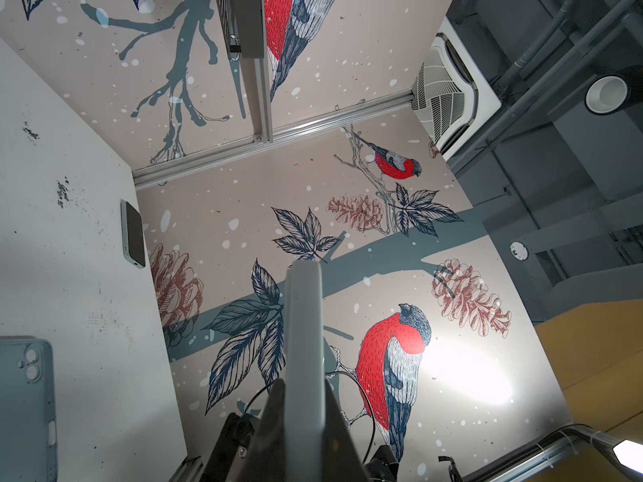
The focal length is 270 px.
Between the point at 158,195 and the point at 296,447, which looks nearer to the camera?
the point at 296,447

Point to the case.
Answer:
(303,325)

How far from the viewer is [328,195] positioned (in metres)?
0.841

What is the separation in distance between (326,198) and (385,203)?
18.0 cm

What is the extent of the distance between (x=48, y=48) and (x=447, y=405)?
3.651 ft

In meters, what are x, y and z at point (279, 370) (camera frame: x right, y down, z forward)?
(-0.111, 0.313, 0.702)

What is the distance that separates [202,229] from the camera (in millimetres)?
774

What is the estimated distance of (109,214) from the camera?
21.45 inches

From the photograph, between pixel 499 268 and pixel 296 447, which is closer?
pixel 296 447

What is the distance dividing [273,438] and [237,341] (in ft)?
2.319

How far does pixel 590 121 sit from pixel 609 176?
327mm

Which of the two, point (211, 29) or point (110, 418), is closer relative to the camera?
point (110, 418)

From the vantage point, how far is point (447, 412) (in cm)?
73.4

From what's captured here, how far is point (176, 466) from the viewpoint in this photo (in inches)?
20.73

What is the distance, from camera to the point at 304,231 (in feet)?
2.627

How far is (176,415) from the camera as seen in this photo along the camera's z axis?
584 millimetres

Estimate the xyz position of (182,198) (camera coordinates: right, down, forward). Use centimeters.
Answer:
(-42.9, -12.3, 79.4)

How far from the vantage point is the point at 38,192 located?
0.367 meters
